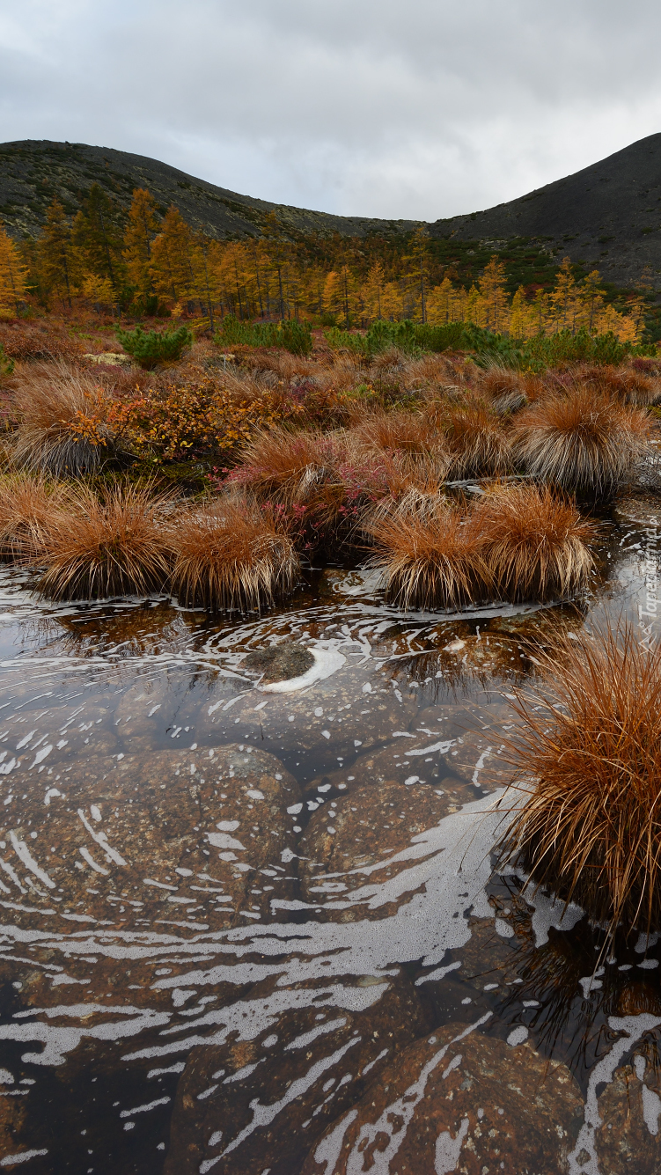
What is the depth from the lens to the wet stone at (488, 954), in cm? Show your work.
Opposite edges: (482, 920), (482, 990)
Actual span parallel to the image plane ≈ 26.1 cm
Apparent span = 990 − 920 = 70 px
Focal length ≈ 530 px
Depth = focal length × actual span / apparent span = 530 × 26.1 / 70 = 197.6 cm
